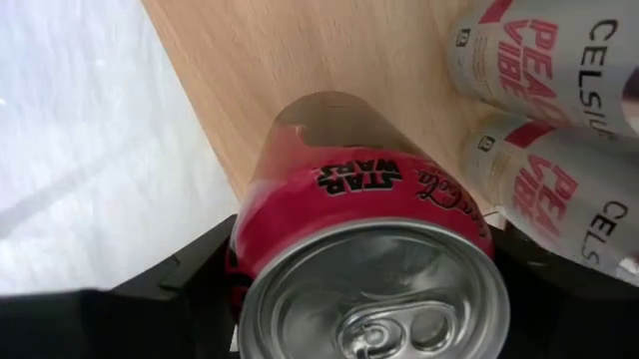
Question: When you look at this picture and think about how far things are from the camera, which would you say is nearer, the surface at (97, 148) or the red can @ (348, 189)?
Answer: The red can @ (348, 189), I think.

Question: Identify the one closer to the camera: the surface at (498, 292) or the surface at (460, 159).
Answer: I'd say the surface at (498, 292).

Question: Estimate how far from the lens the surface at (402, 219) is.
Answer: Close to 2.4 inches.

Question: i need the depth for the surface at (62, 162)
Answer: Its depth is about 9.2 inches.

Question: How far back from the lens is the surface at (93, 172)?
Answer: It's 9.3 inches away.

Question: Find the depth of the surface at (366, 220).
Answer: Estimated at 2.4 inches.

